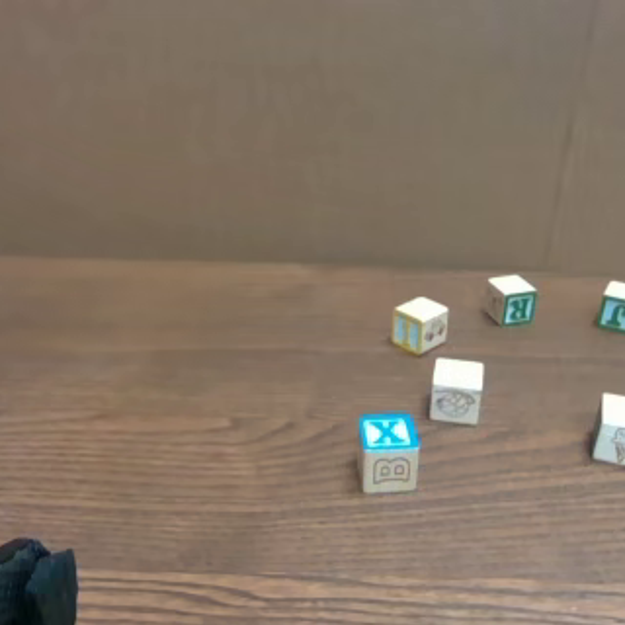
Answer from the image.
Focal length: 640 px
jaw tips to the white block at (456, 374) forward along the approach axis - 28.2 cm
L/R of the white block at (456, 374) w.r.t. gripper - right
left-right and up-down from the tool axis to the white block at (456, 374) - 5.6 cm right; 11.5 cm down
